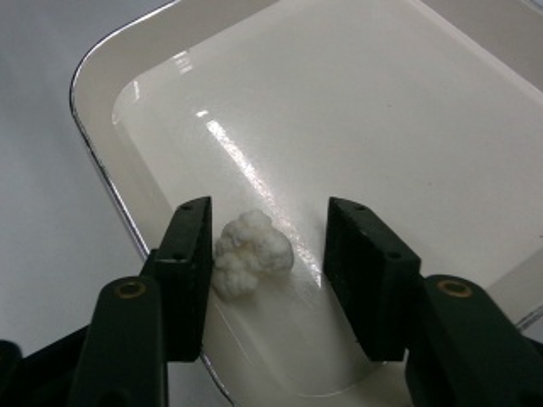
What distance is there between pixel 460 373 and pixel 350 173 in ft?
0.260

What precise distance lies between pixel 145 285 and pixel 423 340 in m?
0.049

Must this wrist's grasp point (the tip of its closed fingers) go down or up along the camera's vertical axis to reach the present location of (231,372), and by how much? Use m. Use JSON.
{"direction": "down", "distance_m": 0.038}

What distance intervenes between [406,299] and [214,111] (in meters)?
0.096

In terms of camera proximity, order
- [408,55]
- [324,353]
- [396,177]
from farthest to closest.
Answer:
[408,55] > [396,177] > [324,353]

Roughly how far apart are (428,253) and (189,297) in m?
0.076

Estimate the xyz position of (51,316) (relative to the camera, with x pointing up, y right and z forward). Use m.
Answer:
(-0.035, -0.068, 0.108)

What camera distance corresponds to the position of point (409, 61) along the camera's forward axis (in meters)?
0.144

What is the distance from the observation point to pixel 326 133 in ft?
0.431

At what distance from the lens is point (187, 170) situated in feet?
0.416

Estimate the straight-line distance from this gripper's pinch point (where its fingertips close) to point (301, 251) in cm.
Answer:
1.3

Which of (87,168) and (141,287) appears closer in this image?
(141,287)

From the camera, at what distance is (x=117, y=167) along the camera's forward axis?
12.4cm

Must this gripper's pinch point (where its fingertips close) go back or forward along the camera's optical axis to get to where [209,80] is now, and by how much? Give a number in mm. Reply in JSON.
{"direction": "forward", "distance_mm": 31}

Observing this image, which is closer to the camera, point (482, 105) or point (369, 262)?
point (369, 262)

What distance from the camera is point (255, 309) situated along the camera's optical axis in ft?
0.350

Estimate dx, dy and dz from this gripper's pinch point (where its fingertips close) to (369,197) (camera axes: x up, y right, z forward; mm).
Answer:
(8, 32, 8)

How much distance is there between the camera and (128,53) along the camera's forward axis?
0.448ft

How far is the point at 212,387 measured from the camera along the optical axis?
0.329 feet

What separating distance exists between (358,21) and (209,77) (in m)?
0.066

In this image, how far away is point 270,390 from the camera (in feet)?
0.316

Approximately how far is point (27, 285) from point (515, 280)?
0.477 feet

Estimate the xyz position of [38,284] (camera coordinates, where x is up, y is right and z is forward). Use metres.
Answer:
(-0.026, -0.075, 0.112)

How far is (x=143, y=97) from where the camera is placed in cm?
14.1

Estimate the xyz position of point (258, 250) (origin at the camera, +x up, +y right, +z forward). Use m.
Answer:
(-0.013, -0.004, 0.105)

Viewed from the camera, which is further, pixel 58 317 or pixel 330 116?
pixel 330 116

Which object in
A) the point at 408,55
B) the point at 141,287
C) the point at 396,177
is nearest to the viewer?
the point at 141,287
